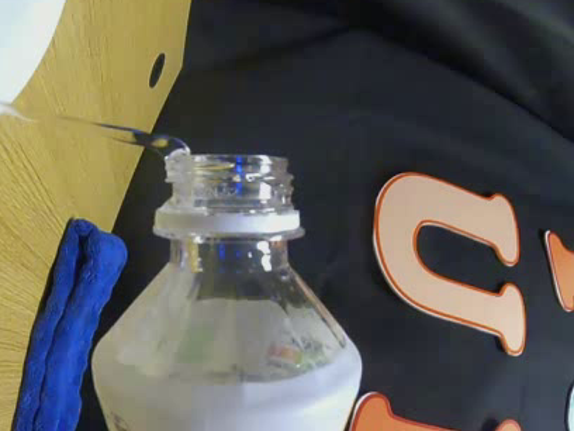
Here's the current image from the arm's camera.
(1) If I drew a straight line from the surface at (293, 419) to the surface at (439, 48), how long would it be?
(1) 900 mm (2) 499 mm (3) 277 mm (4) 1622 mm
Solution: 1
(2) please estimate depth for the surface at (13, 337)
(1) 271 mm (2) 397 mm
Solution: 1
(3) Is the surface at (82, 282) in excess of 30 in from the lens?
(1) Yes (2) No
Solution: 2
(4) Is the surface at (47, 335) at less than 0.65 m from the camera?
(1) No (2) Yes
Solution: 2
